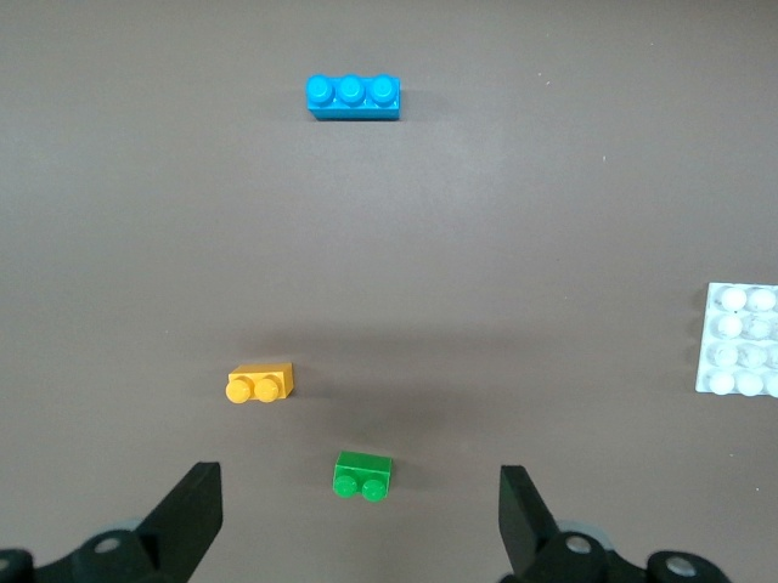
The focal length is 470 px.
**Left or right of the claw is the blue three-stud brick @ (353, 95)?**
Easy: left.

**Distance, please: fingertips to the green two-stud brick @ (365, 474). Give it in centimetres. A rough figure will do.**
My estimate: 39 cm.

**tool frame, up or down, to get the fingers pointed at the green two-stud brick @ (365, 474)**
It's down.

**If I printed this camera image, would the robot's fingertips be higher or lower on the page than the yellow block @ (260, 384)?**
The robot's fingertips are lower in the camera image.

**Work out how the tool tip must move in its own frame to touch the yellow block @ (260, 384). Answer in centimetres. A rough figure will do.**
It's 13 cm left, 6 cm down and 33 cm forward in the gripper's frame.

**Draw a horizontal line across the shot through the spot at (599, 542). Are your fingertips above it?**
Yep.

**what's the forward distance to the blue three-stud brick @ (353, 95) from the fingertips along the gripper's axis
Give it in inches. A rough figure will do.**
Looks like 13 in.

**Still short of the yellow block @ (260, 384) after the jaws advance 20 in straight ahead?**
Nope.

